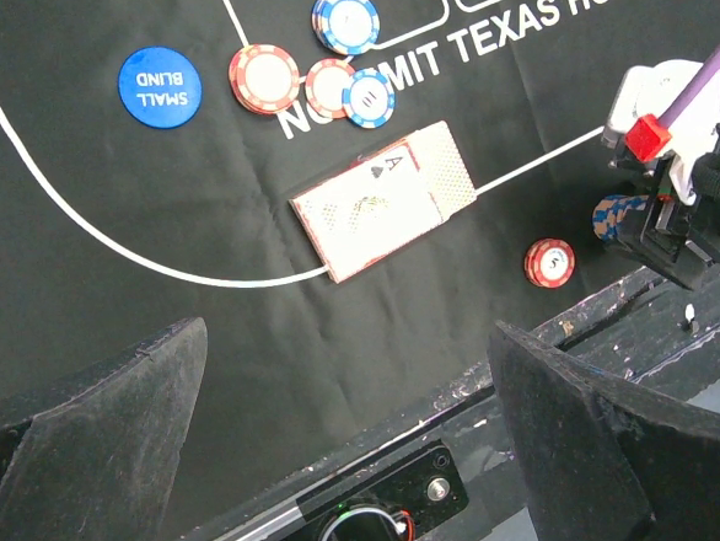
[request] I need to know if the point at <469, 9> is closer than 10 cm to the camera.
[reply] no
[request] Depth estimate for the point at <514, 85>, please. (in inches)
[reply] 14.8
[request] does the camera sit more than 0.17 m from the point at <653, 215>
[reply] yes
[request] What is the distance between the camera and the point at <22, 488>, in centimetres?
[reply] 6.7
